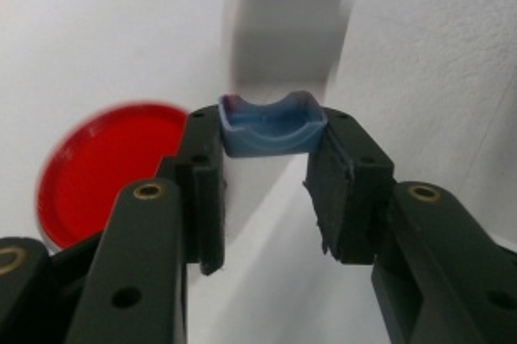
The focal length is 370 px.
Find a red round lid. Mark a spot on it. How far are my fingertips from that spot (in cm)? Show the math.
Where the fingertips would meet: pixel (257, 157), depth ≈ 10.8 cm
Red round lid: pixel (109, 153), depth ≈ 16.2 cm
Forward = object depth - fingertip depth = 16.2 - 10.8 = 5.4 cm
Right of the fingertips ≈ -6.3 cm
Down from the fingertips ≈ -0.4 cm
Distance = sqrt(forward^2 + right^2 + down^2) = sqrt(5.4^2 + (-6.3)^2 + (-0.4)^2) = 8.3 cm
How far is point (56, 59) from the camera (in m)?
0.226
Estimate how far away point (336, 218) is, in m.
0.087
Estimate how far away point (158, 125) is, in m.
0.166
